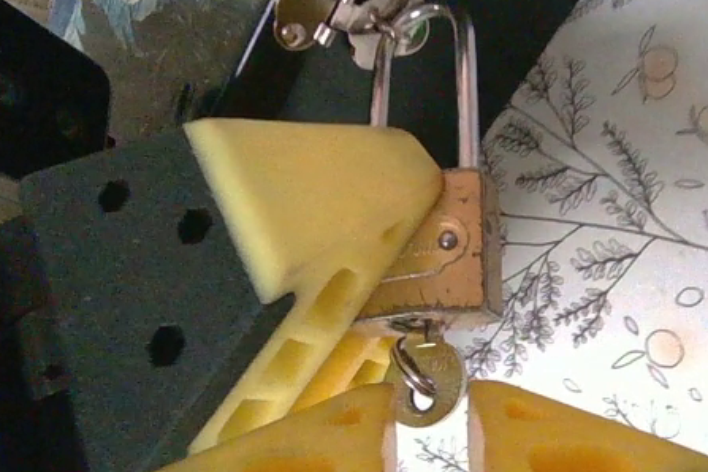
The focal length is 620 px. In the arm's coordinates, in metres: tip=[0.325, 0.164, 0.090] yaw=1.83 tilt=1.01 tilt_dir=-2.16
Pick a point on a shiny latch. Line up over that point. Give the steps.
Shiny latch: at (328, 7)
Where the gripper would land: (664, 382)
Error right in the image: about -0.024 m
Error up in the image: about 0.077 m
Image right, in the arm's axes = (cos(yaw), sin(yaw)) = (cos(1.83), sin(1.83)) = (-0.256, 0.967)
Image up, in the arm's axes = (-sin(yaw), cos(yaw)) = (-0.967, -0.256)
Move = error right * image right + error up * image up = -0.024 * (-0.256, 0.967) + 0.077 * (-0.967, -0.256) = (-0.068, -0.043) m
New position = tip + move = (0.325, 0.164) + (-0.068, -0.043) = (0.257, 0.121) m
Distance to move = sqrt((-0.068)^2 + (-0.043)^2) = 0.080 m
Already lined up (within 0.02 m)? 0.080 >= 0.02, so no
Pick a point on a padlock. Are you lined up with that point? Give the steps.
Padlock: at (452, 251)
Where the gripper would land: (664, 382)
Error right in the image: about 0.000 m
Error up in the image: about 0.026 m
Image right, in the arm's axes = (cos(yaw), sin(yaw)) = (cos(1.83), sin(1.83)) = (-0.256, 0.967)
Image up, in the arm's axes = (-sin(yaw), cos(yaw)) = (-0.967, -0.256)
Move = error right * image right + error up * image up = 0.000 * (-0.256, 0.967) + 0.026 * (-0.967, -0.256) = (-0.025, -0.007) m
New position = tip + move = (0.325, 0.164) + (-0.025, -0.007) = (0.300, 0.157) m
Distance to move = sqrt((-0.025)^2 + (-0.007)^2) = 0.026 m
Lined up (within 0.02 m)? 0.026 >= 0.02, so no
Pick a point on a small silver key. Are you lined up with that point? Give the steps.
Small silver key: at (428, 384)
Where the gripper would land: (664, 382)
Error right in the image: about -0.008 m
Error up in the image: about 0.004 m
Image right, in the arm's axes = (cos(yaw), sin(yaw)) = (cos(1.83), sin(1.83)) = (-0.256, 0.967)
Image up, in the arm's axes = (-sin(yaw), cos(yaw)) = (-0.967, -0.256)
Move = error right * image right + error up * image up = -0.008 * (-0.256, 0.967) + 0.004 * (-0.967, -0.256) = (-0.002, -0.009) m
New position = tip + move = (0.325, 0.164) + (-0.002, -0.009) = (0.323, 0.155) m
Distance to move = sqrt((-0.002)^2 + (-0.009)^2) = 0.009 m
Lined up (within 0.02 m)? 0.009 < 0.02, so yes
